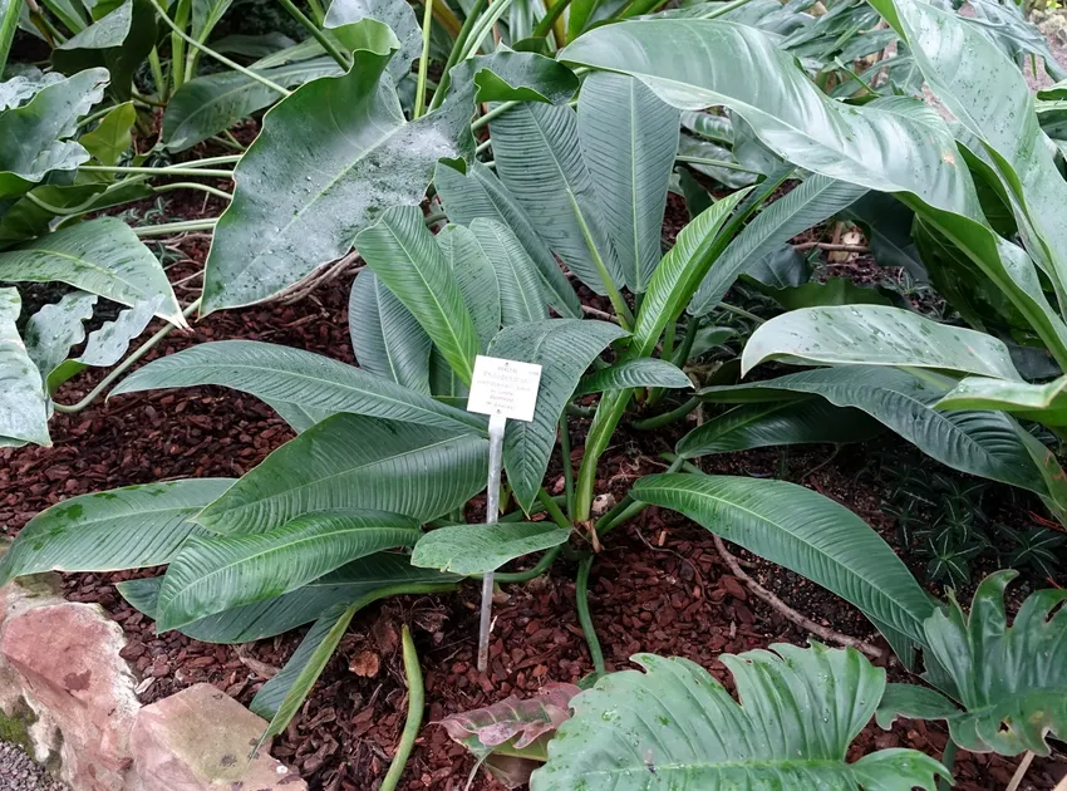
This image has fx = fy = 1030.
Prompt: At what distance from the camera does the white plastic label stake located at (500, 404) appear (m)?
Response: Roughly 1.052 metres from the viewpoint.

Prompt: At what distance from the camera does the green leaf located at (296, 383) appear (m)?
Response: Roughly 1.121 metres from the viewpoint.

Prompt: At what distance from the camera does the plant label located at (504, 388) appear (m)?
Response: Roughly 1.051 metres from the viewpoint.

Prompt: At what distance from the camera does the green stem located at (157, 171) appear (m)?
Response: Roughly 1.593 metres from the viewpoint.

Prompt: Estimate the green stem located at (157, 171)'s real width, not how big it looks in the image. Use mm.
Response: I'd say 12 millimetres.

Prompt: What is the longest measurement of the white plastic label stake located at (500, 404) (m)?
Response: around 0.315 metres

